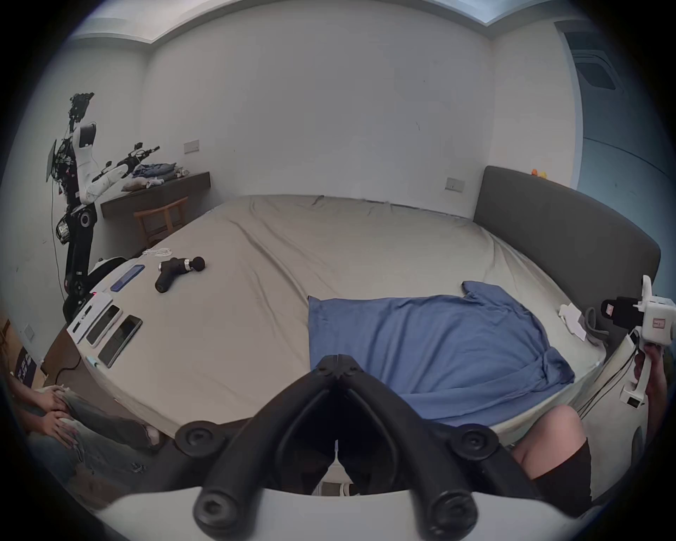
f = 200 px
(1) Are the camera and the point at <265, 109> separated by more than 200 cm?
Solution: no
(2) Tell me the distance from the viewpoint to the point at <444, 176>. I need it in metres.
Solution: 1.309 m
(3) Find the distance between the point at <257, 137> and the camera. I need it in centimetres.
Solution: 118.6 cm
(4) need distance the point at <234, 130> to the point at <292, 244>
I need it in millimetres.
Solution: 1224 mm
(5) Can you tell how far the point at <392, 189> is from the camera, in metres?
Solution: 1.394 m
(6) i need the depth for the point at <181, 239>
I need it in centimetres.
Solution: 72.5 cm
